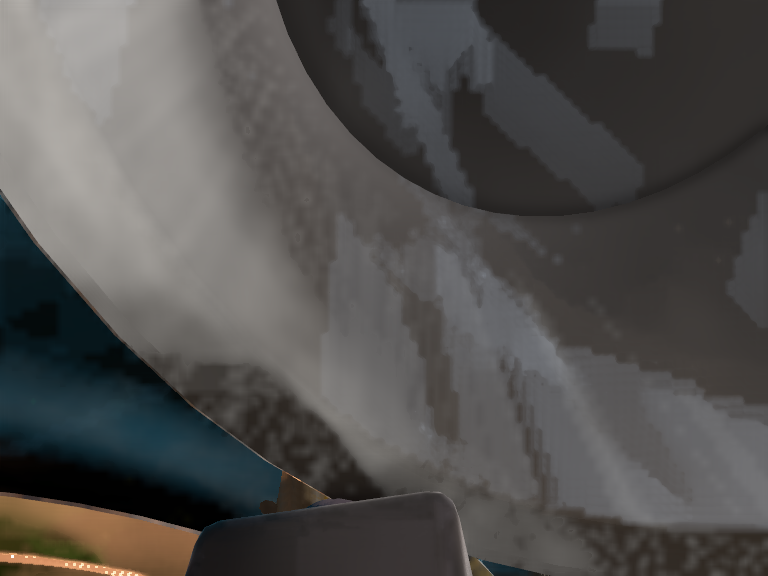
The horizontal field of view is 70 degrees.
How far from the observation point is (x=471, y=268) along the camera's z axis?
13.5 centimetres

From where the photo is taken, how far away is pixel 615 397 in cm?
10.4

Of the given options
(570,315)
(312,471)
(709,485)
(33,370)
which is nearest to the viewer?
(312,471)

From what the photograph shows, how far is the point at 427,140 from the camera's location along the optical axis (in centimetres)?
16.0

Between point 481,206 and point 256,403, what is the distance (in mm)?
124

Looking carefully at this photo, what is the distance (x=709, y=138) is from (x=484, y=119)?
0.067 metres

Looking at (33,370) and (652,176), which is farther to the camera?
(33,370)

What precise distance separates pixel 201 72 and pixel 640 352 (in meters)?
0.100

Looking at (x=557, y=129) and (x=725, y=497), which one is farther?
(x=557, y=129)

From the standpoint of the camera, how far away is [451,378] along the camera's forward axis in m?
0.094

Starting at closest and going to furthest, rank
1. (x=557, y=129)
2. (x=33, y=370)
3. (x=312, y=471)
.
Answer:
(x=312, y=471)
(x=557, y=129)
(x=33, y=370)

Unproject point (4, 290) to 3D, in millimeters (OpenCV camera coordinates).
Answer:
(-133, 1, 191)

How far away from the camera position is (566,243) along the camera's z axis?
6.22 inches

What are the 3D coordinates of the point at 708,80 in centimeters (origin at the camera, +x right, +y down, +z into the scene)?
(9.0, -5.8, 15.2)

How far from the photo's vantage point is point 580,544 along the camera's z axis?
0.079 m

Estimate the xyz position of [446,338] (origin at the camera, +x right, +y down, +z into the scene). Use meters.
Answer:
(0.012, 0.010, 0.104)

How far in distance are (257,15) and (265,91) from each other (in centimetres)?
2.3

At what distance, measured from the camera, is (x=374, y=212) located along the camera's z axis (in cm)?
12.9

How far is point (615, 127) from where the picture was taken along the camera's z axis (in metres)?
0.159

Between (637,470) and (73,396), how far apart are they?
21.0cm

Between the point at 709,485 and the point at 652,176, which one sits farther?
the point at 652,176

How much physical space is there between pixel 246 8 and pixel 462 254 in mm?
74

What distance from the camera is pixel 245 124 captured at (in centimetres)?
9.0
